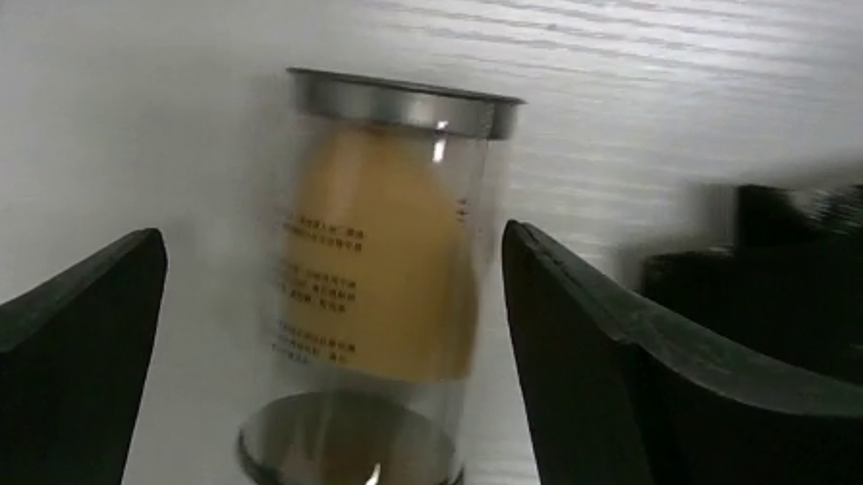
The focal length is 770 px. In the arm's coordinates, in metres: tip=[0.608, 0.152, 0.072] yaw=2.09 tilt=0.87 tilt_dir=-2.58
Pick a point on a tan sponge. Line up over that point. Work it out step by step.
Tan sponge: at (375, 290)
Spot straight below the gripper: (332, 239)
Offset right in the image: about 0.008 m
Offset up in the image: about -0.008 m
Image right, in the arm's axes = (cos(yaw), sin(yaw)) = (cos(2.09), sin(2.09)) = (-0.496, 0.868)
Image up, in the arm's axes = (-sin(yaw), cos(yaw)) = (-0.868, -0.496)
Move = offset right * image right + offset up * image up = 0.008 * (-0.496, 0.868) + (-0.008) * (-0.868, -0.496) = (0.003, 0.011) m
Goal = tip + move = (0.608, 0.152) + (0.003, 0.011) = (0.611, 0.163) m
Distance to move = sqrt(0.003^2 + 0.011^2) = 0.011 m
Lined up to begin with (within 0.02 m)? 0.011 < 0.02, so yes
